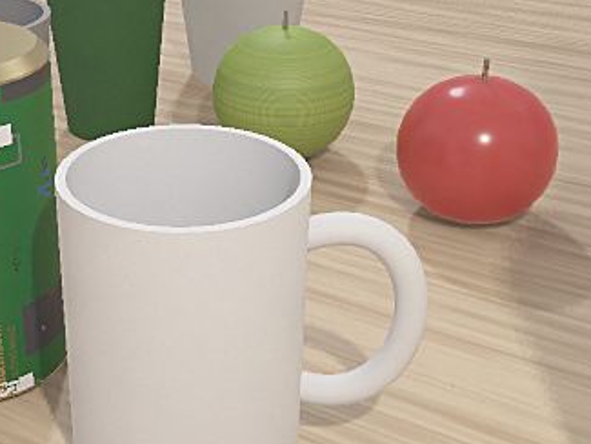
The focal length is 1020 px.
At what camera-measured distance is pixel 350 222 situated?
297 mm

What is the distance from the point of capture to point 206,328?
275mm

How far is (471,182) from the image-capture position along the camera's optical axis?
1.479 feet

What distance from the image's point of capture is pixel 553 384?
0.378m

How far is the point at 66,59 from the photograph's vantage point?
0.536 meters

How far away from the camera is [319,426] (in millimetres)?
348

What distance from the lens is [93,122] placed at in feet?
1.805

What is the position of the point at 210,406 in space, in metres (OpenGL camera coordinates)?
(-0.024, -0.052, -0.287)

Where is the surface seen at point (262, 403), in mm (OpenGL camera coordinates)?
(-10, -52, -297)

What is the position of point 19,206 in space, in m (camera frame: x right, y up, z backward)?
(-0.089, 0.005, -0.319)

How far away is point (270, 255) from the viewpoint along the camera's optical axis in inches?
10.83

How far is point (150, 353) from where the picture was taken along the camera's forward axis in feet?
0.910
